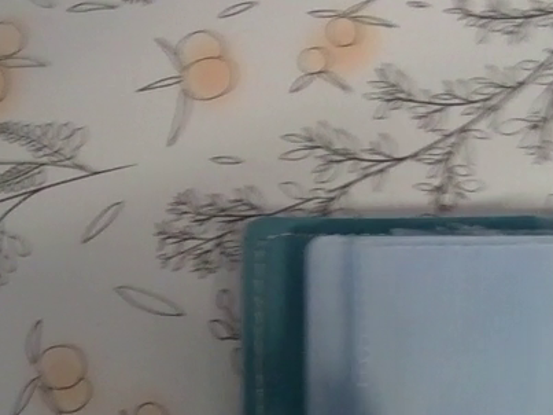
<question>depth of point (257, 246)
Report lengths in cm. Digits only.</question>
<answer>12</answer>
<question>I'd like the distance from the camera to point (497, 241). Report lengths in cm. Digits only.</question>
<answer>12</answer>
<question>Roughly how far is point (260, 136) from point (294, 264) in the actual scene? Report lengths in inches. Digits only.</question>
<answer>1</answer>
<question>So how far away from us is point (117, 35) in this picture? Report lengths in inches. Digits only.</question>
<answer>5</answer>
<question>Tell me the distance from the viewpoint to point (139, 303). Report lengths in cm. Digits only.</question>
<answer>12</answer>
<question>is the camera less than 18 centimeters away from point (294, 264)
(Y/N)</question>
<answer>Y</answer>
